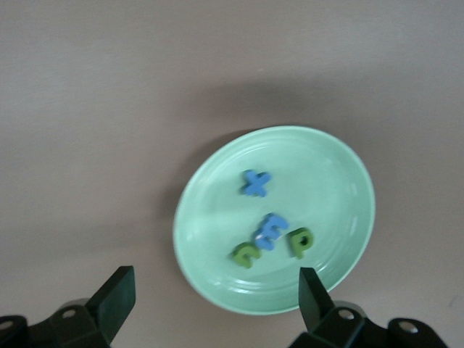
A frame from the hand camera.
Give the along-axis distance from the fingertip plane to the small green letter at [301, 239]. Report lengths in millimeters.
141 millimetres.
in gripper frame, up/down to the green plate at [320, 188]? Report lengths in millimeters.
Up: 39 millimetres.
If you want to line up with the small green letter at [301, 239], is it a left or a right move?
Right.
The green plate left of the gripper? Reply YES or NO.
NO.
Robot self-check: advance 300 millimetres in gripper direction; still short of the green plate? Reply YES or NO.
NO.
